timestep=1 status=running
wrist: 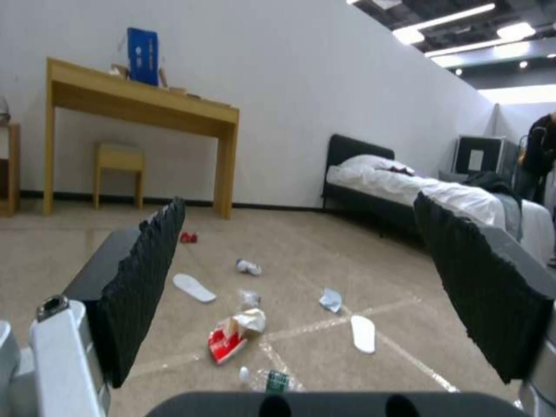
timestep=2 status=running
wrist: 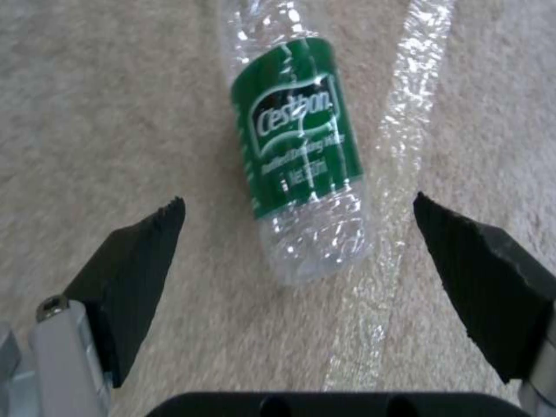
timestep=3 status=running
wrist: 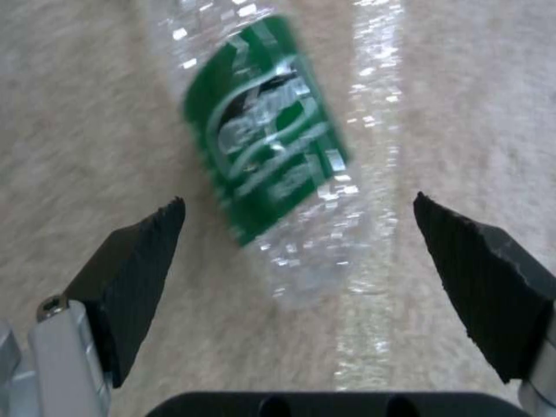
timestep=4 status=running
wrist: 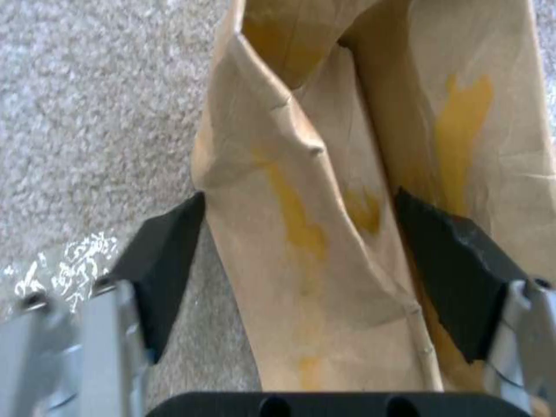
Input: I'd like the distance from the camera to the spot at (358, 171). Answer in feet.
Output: 0.5
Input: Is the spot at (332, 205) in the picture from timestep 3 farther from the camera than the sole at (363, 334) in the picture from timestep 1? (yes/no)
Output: No
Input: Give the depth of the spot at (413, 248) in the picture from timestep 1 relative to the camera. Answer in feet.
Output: 9.7
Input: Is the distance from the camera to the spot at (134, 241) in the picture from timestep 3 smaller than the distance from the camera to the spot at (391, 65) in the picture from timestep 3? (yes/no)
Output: Yes
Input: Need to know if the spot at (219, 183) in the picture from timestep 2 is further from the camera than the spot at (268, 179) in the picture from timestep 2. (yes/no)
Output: Yes
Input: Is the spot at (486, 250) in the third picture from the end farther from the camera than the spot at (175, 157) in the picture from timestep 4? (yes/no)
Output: No
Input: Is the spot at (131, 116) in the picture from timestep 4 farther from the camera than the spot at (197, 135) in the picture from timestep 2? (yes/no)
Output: No
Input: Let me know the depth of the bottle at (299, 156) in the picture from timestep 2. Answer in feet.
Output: 0.4
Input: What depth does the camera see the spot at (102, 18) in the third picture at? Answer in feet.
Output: 0.4
